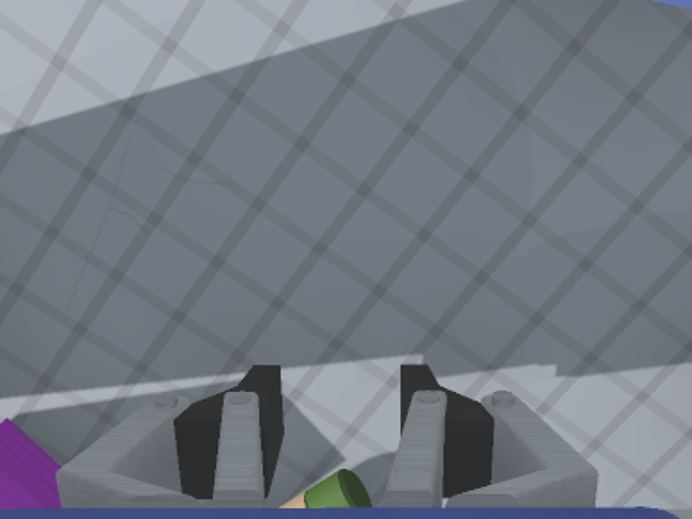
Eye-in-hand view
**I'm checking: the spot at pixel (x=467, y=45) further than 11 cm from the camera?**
yes

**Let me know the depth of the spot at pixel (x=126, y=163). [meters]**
0.169 m

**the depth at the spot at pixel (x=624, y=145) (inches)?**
6.3 in

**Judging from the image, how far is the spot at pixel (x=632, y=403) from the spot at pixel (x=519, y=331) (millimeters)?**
37 mm

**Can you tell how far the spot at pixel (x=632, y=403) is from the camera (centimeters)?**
18.0 cm

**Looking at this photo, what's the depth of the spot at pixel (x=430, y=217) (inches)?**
6.6 in

